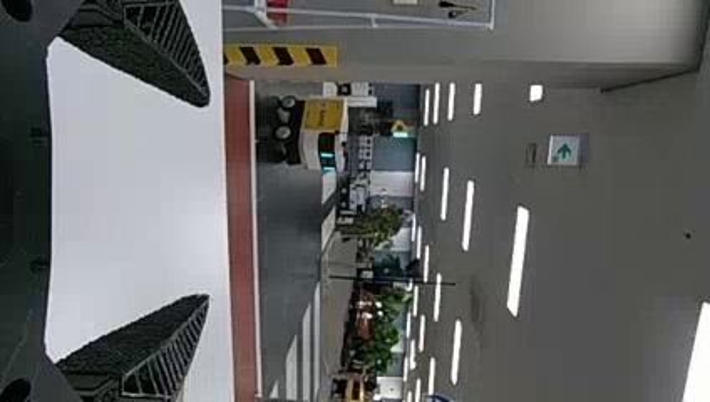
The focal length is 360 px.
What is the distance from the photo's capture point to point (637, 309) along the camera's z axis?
2.223 m

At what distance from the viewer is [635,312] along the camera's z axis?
2.244 m

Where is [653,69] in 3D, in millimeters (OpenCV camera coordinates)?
(1623, -707, 1951)

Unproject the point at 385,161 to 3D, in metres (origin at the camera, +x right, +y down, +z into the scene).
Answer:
(0.877, -1.080, 10.372)

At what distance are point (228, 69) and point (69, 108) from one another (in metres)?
2.235

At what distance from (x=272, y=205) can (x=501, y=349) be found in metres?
3.378

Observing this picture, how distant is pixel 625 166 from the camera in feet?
7.836

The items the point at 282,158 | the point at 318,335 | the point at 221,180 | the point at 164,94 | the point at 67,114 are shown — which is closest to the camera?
the point at 67,114

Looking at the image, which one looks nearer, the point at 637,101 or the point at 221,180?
the point at 221,180

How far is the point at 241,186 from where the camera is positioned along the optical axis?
2922mm

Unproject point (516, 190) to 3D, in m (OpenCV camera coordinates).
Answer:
(1.926, -0.112, 4.315)

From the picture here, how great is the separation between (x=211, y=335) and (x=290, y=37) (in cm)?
178.6

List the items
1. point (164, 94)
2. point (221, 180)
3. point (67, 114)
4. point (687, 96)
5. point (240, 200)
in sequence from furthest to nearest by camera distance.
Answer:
point (240, 200), point (687, 96), point (221, 180), point (164, 94), point (67, 114)

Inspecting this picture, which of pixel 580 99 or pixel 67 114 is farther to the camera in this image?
pixel 580 99

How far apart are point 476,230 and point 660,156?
403.1cm

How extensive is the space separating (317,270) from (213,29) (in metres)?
6.190

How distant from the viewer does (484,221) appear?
5.562 meters

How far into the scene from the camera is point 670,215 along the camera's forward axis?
2.001 m

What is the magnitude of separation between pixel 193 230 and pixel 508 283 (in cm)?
457.9

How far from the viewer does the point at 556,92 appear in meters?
3.365

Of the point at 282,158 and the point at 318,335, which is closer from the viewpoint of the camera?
the point at 282,158

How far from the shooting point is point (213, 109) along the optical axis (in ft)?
1.802

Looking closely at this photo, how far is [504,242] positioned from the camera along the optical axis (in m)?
4.638
